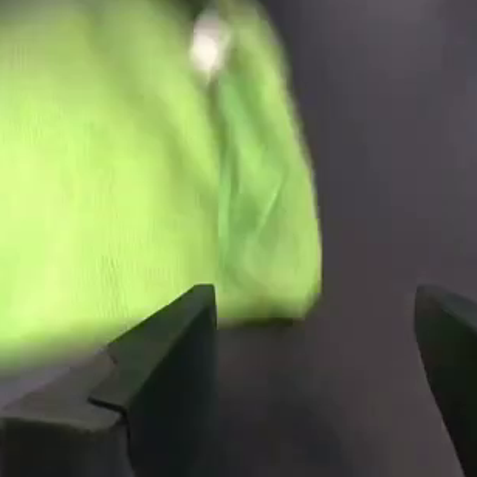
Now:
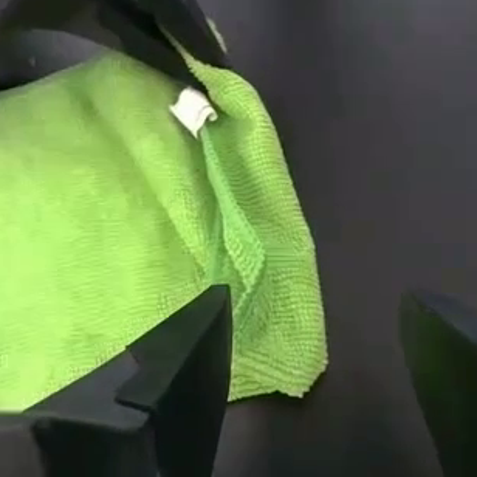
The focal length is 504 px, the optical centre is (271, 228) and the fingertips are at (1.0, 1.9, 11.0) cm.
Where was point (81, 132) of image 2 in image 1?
[90, 61]
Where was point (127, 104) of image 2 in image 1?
[141, 33]
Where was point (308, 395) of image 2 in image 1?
[298, 323]
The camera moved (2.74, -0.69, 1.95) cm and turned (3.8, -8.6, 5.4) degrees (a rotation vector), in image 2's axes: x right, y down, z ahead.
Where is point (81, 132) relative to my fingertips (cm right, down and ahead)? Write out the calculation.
Same point in image 1: (90, 61)
Lens distortion: small
Without the rotation = (90, 61) rotated by (-3.8, 8.6, -5.4) degrees = (162, 117)
Parallax in x = 162 - 81 = 81 px
Pixels from centre = 162 - 271 = -109 px
Depth = (focal length * move right - pixels from centre * move ahead) / parallax = (504 * 2.74 - (-109) * 1.95) / 81 = (1380.96 - (-212.55)) / 81 = 1593.51 / 81 = 19.7 cm
Right of the camera = (x - centre x) * depth / focal length = (81 - 271) * 19.7 / 504 = -7.4 cm
Down from the camera = (y - centre y) * depth / focal length = (132 - 228) * 19.7 / 504 = -3.8 cm
From the fingertips = (right, down, depth) - fingertips = (-7.4, -3.8, 19.7) - (1.0, 1.9, 11.0) = (-8.4, -5.7, 8.7) cm
Between the fingers? no
